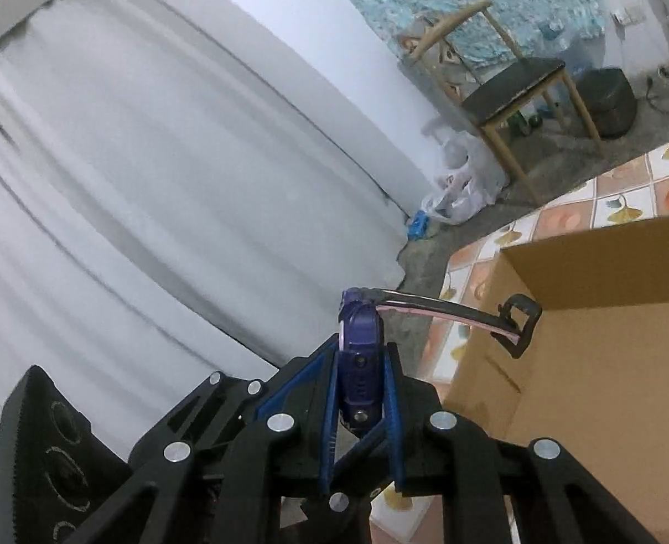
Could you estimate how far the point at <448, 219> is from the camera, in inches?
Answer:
The depth is 56.0 in.
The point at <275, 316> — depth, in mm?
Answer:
Looks like 1328 mm.
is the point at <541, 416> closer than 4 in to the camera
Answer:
no
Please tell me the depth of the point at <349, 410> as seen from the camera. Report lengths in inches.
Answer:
It's roughly 3.9 in from the lens.
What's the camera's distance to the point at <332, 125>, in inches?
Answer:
Somewhere near 60.8 in.
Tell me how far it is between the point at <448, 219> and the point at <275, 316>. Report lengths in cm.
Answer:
Roughly 84.0 cm in a straight line.
